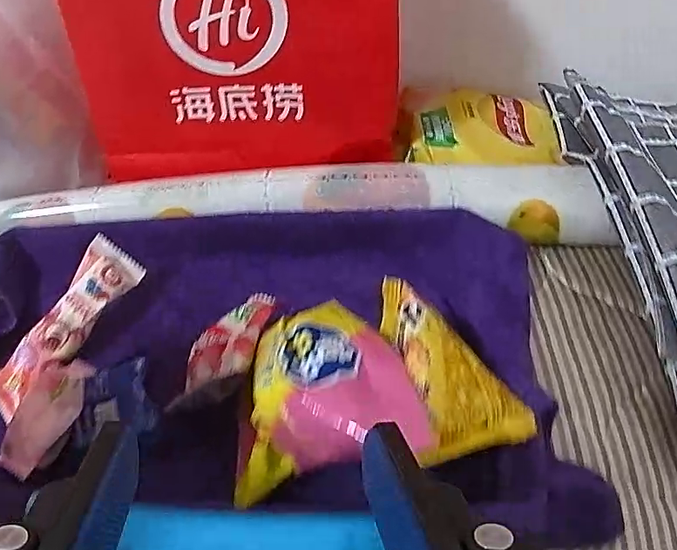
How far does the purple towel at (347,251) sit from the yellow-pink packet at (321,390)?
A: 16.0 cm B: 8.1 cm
A
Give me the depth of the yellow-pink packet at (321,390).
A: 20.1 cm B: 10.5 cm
A
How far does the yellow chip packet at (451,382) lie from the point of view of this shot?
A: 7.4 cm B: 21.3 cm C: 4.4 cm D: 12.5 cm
B
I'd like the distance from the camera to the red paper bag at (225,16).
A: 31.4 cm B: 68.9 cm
A
